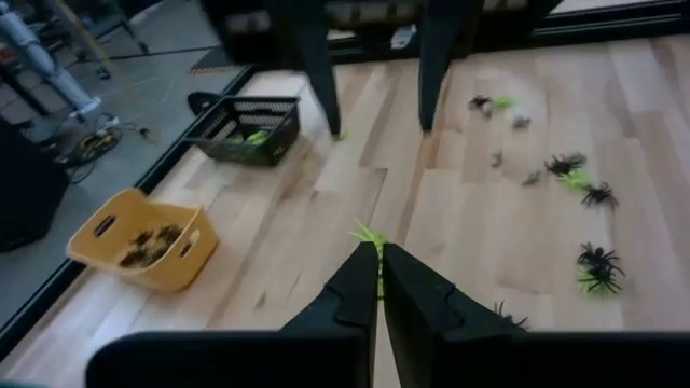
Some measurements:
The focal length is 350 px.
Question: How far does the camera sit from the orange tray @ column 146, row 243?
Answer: 445 mm

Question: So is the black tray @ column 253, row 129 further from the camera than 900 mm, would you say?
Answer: no

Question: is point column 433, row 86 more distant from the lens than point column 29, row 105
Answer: no

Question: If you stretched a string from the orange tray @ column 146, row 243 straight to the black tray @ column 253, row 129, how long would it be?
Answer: 239 mm

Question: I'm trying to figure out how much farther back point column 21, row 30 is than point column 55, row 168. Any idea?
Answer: 347 mm

